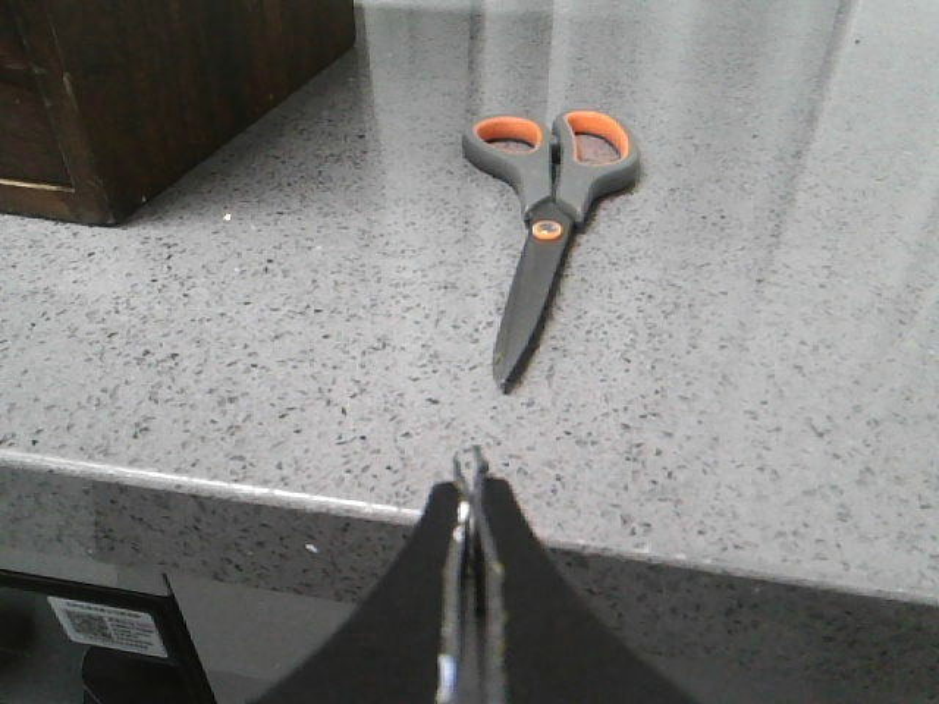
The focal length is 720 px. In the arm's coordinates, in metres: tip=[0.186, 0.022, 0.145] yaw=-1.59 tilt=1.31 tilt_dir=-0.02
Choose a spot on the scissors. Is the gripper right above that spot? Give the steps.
Scissors: pixel (546, 220)
Going straight down, the gripper lands at: (481, 670)
Error right in the image ≈ 0.030 m
Error up in the image ≈ 0.169 m
Image right, in the arm's axes = (cos(yaw), sin(yaw)) = (cos(-1.59), sin(-1.59)) = (-0.019, -1.000)
Image up, in the arm's axes = (-sin(yaw), cos(yaw)) = (1.000, -0.019)
Move = error right × image right + error up × image up = 0.030 × (-0.019, -1.000) + 0.169 × (1.000, -0.019) = (0.168, -0.033) m
New position = tip + move = (0.186, 0.022) + (0.168, -0.033) = (0.354, -0.011) m
Length of the move = √(0.168² + (-0.033)²) = 0.171 m
Lined up (within 0.02 m)? 0.171 ≥ 0.02, so no
